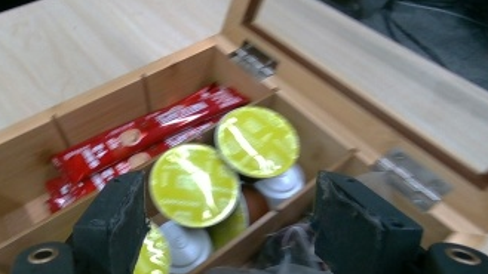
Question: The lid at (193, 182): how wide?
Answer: My estimate is 5 centimetres.

